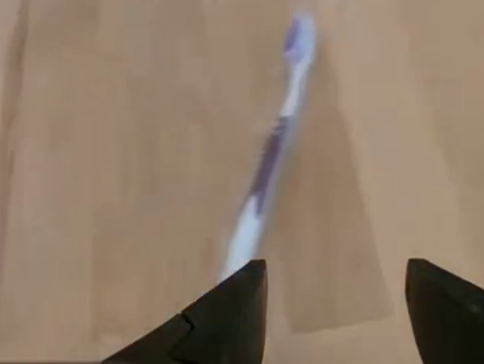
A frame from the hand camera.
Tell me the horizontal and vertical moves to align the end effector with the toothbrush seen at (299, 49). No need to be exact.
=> left 1 centimetre, up 5 centimetres
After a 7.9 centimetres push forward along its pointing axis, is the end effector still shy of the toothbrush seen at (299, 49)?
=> yes
